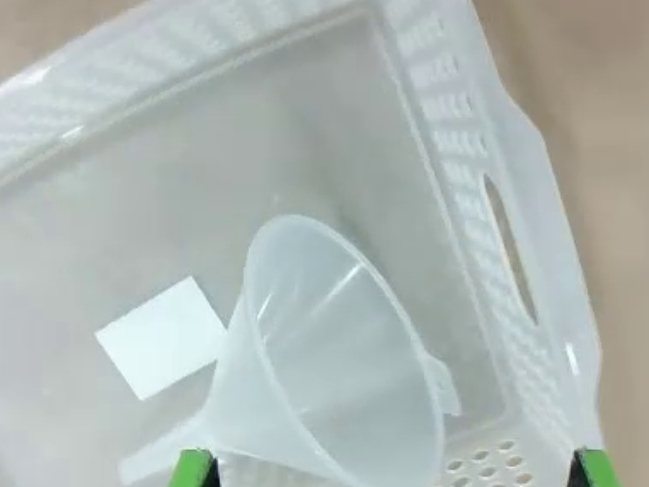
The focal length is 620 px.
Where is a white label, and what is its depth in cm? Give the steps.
Pixel: (171, 336)
Edge pixels: (142, 303), (185, 375)
Size in the image = √((185 − 142)² + (375 − 303)²) = 84 px
True size ≈ 3.5 cm
Depth = focal length × true size / size in the image = 620 × 3.5 / 84 = 25.8 cm
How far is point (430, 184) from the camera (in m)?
0.241
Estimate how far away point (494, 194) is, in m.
0.197
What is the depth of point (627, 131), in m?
0.240
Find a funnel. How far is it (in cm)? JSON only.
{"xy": [329, 389], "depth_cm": 26.1}
